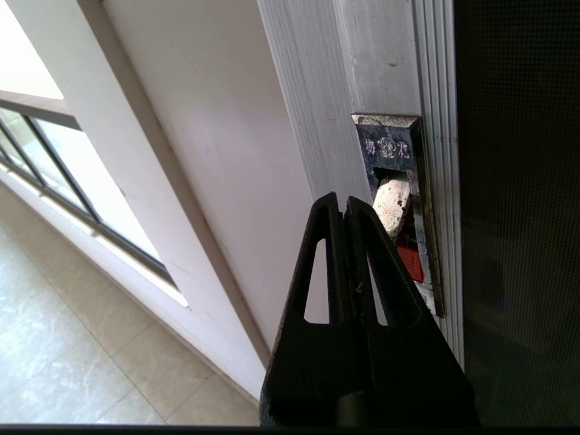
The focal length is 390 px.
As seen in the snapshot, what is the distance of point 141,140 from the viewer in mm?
798

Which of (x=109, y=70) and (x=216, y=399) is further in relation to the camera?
(x=216, y=399)

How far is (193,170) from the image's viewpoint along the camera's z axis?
2.562ft

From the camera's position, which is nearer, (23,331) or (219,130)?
(219,130)

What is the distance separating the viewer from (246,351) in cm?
121.4

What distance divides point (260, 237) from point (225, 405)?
1219 millimetres

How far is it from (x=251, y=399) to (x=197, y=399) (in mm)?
306

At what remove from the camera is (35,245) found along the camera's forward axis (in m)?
3.270

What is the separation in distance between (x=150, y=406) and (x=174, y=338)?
1.204ft

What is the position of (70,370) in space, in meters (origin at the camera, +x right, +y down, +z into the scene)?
(-1.143, 0.796, 2.084)

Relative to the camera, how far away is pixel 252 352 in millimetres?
1177

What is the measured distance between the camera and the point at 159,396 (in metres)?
1.811

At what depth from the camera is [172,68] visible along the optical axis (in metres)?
0.616

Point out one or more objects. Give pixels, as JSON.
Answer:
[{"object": "latch", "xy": [402, 212]}, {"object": "long window", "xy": [42, 150]}]

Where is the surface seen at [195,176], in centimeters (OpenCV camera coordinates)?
(-19.0, -8.2, 79.6)

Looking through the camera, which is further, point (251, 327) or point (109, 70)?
point (251, 327)

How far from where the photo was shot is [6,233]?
361.6cm

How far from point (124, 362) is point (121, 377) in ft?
0.297
